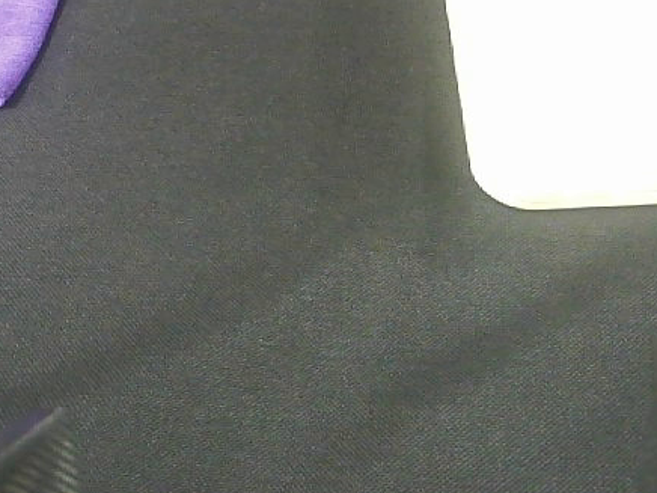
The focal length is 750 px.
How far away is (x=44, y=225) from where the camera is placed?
41.4 centimetres

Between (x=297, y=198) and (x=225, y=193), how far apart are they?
0.04 metres

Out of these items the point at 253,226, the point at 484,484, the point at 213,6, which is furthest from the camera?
the point at 213,6

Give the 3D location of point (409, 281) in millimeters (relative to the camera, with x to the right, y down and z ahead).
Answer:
(42, 18, 388)

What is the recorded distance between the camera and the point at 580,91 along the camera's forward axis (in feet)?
1.44

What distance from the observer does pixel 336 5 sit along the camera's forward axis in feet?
1.67

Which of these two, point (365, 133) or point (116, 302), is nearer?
point (116, 302)

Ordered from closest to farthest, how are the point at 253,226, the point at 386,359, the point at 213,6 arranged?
the point at 386,359 → the point at 253,226 → the point at 213,6

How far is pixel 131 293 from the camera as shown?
38.8 cm

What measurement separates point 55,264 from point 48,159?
7.4 centimetres

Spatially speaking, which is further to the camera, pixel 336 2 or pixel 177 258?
pixel 336 2

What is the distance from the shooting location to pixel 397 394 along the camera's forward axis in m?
0.35

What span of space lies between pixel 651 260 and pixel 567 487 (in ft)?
0.44

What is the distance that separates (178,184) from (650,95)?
27.3 cm

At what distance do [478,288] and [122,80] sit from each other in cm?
25.6

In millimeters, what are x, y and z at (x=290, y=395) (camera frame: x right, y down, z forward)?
(-18, 70, 354)

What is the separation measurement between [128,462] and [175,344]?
0.06 m

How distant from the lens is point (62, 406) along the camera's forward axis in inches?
13.93

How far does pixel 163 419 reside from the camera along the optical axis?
0.35 metres

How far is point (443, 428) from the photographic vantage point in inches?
13.50

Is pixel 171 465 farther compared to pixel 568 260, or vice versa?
pixel 568 260

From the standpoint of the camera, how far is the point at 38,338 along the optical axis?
376 mm

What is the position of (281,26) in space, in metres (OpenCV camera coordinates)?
(-0.031, -0.144, 0.500)
